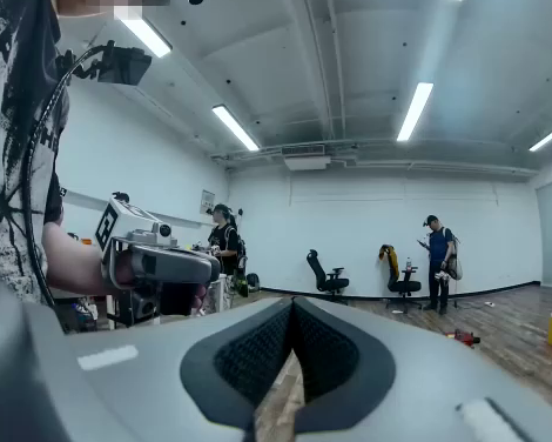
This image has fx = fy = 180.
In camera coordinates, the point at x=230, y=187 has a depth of 5.0 metres.
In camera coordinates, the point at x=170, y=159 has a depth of 3.2 metres.
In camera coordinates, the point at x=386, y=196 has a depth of 3.4 metres.
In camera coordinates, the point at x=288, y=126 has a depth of 3.4 metres.
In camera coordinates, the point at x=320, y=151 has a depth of 3.3 metres.
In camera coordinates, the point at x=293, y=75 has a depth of 2.2 metres.
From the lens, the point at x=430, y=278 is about 2.4 metres away.
